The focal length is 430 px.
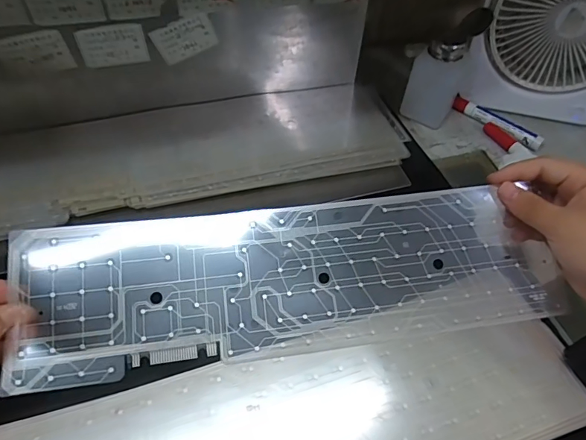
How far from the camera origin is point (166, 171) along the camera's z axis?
425 millimetres

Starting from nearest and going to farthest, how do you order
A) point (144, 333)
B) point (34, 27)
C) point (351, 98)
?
point (144, 333)
point (34, 27)
point (351, 98)

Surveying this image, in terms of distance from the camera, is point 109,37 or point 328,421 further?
point 109,37

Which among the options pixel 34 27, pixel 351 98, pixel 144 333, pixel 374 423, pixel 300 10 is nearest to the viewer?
pixel 374 423

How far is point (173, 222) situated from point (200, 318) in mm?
78

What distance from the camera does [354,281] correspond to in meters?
0.330

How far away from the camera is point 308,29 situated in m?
0.467

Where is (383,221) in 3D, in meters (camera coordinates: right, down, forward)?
(0.074, 0.002, 0.341)

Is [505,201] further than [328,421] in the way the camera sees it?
Yes

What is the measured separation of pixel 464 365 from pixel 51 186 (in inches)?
15.68

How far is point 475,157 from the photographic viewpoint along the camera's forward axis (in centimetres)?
48.2

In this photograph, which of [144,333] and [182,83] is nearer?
[144,333]

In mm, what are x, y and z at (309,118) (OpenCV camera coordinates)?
(19, -116, 486)

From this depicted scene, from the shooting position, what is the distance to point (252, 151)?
0.447 m

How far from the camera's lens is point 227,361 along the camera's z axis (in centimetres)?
30.3

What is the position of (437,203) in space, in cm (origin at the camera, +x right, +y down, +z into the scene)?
(11.9, -1.3, 34.3)

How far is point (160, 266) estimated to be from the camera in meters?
0.320

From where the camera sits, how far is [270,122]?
48.1cm

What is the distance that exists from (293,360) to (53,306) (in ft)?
0.565

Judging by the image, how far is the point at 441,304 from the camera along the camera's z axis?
0.331 metres

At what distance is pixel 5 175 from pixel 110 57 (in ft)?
0.500

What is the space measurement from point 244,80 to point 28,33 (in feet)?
0.685

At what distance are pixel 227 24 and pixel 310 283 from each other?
11.09 inches
